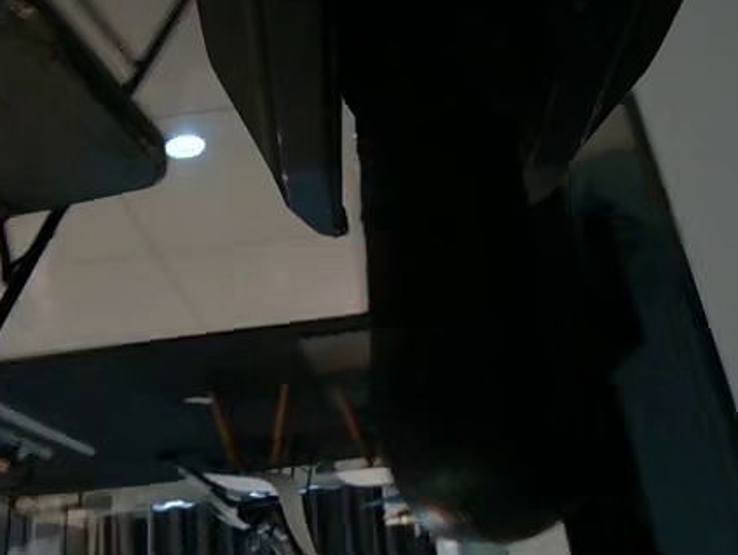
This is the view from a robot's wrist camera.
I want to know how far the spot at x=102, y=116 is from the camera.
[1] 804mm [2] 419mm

1

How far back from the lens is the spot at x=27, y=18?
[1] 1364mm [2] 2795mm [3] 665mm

3

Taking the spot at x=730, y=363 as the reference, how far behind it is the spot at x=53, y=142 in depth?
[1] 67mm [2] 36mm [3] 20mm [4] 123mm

4

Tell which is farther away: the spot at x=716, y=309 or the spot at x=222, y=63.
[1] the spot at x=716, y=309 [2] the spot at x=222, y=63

1

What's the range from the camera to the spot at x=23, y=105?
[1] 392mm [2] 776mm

2

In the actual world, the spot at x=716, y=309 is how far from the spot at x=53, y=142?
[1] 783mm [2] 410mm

1

